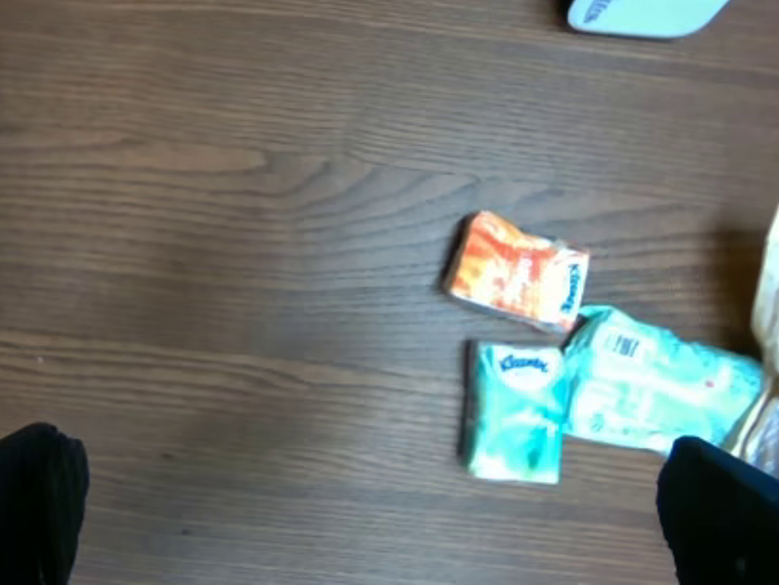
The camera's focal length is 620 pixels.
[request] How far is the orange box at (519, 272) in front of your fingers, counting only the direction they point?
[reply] 9.4 in
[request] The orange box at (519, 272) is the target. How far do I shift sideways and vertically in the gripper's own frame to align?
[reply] 3.4 in right and 3.8 in down
